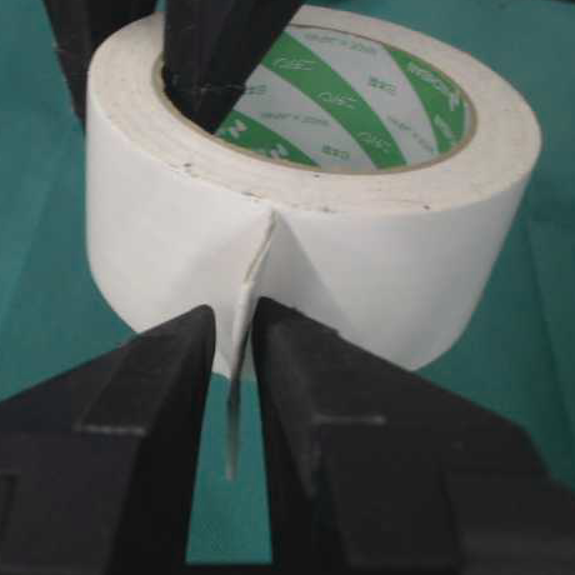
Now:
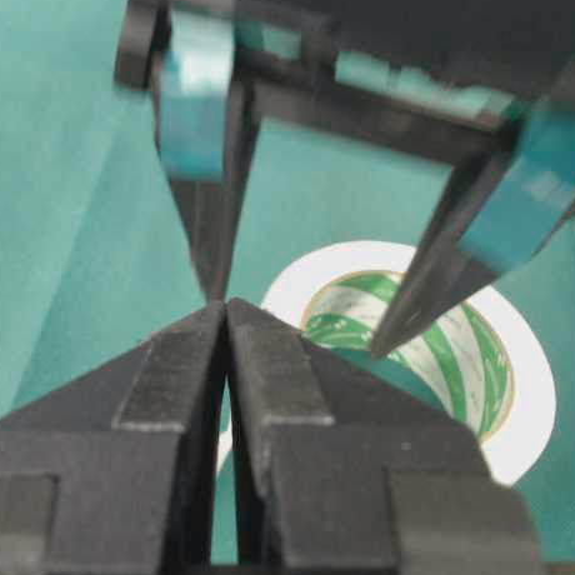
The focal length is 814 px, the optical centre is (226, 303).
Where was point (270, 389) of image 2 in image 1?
on the gripper
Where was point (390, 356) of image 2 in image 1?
hidden
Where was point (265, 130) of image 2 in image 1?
hidden
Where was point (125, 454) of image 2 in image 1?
on the gripper
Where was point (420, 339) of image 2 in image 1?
hidden
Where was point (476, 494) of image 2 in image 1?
on the gripper
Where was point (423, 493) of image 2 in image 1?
on the gripper
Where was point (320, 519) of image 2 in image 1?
on the gripper
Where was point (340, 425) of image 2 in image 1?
on the gripper
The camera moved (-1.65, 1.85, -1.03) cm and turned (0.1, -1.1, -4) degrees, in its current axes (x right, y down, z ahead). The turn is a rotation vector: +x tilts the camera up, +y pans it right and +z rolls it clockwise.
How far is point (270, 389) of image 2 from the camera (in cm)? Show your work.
Same point in image 1: it moves with the camera, so can't triangulate
Depth by eye ≈ 9.5 cm
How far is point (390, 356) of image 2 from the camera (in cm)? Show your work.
Same point in image 1: hidden, so can't triangulate
Depth by eye ≈ 35.1 cm
